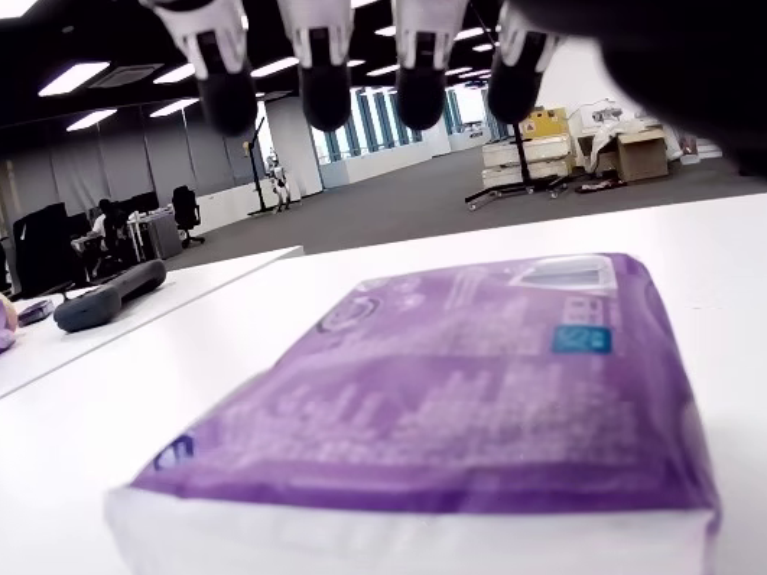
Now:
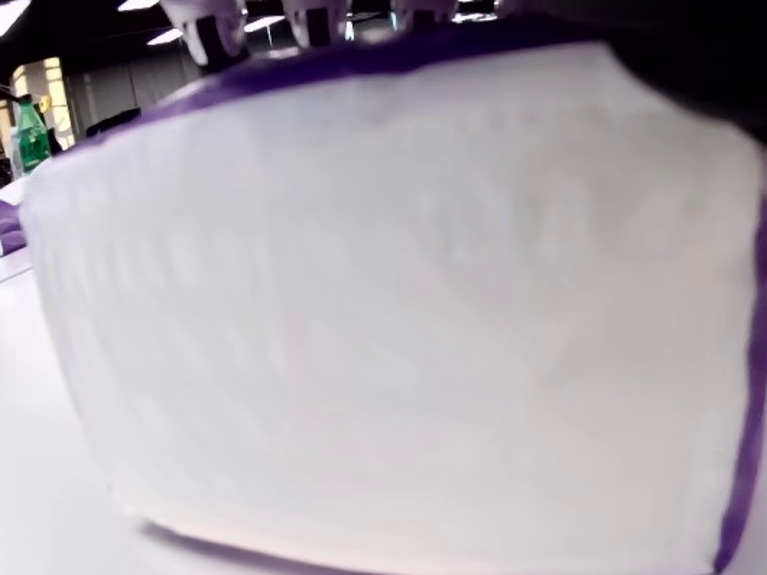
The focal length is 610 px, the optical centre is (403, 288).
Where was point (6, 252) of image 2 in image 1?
out of view
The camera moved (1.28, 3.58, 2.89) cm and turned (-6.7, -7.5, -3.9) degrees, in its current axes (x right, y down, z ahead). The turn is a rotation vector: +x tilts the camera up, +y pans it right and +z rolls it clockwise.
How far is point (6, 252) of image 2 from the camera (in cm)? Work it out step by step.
Match in image 1: out of view, so can't triangulate
Depth by eye ≈ 54.7 cm
